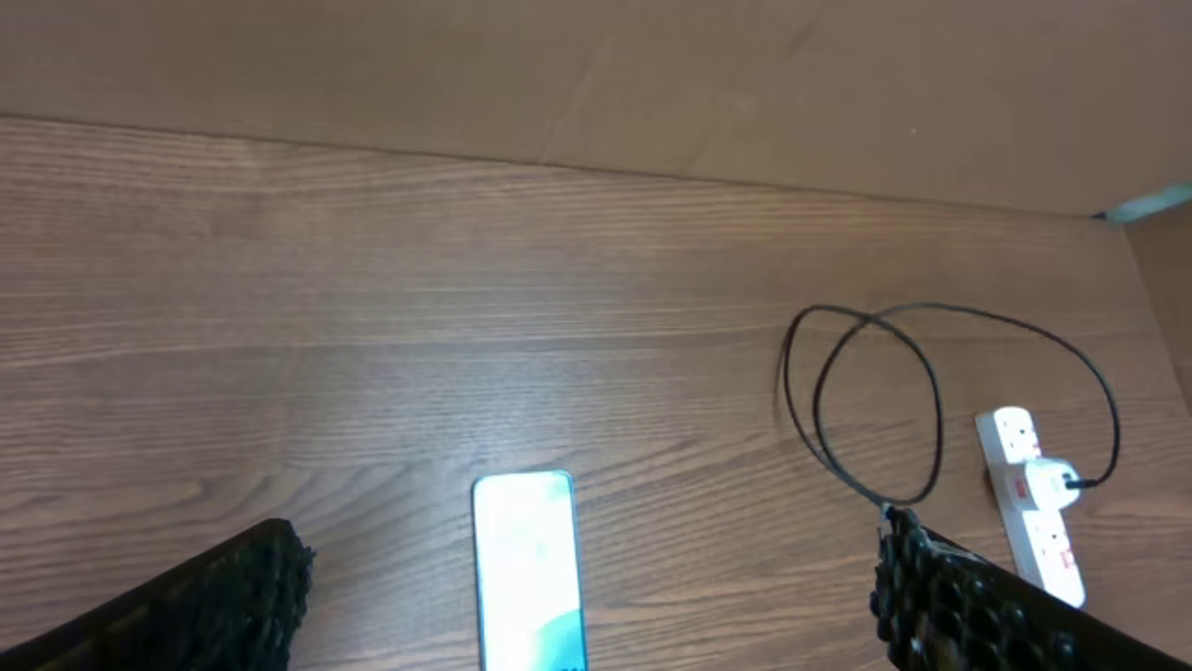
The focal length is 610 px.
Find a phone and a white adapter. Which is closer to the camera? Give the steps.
Phone: pixel (524, 502), depth ≈ 45.7 cm
White adapter: pixel (1029, 478), depth ≈ 59.9 cm
Comparison: 45.7 < 59.9
Closer: phone
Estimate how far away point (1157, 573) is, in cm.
70.4
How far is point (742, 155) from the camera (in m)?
0.584
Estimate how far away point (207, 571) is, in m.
0.075
